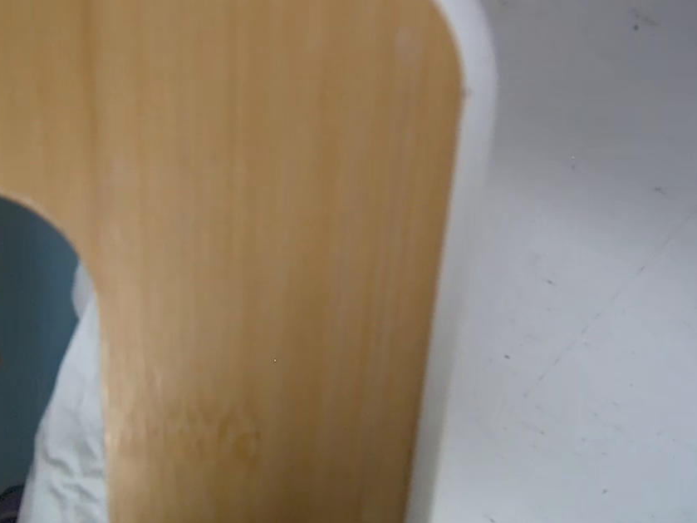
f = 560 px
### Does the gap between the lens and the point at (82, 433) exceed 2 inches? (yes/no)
yes

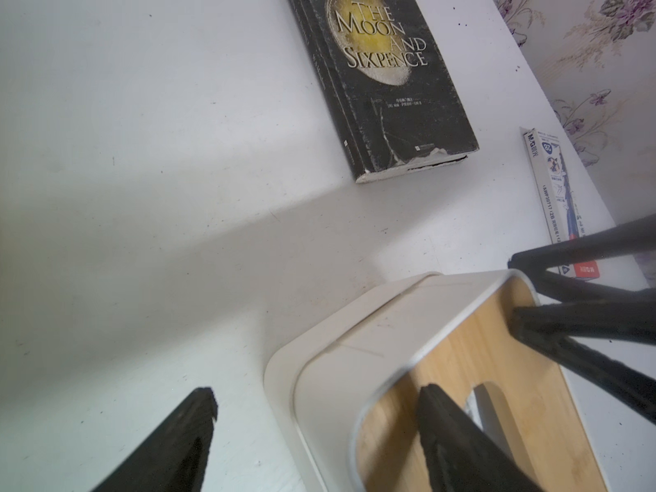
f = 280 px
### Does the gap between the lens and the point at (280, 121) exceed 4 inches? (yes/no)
yes

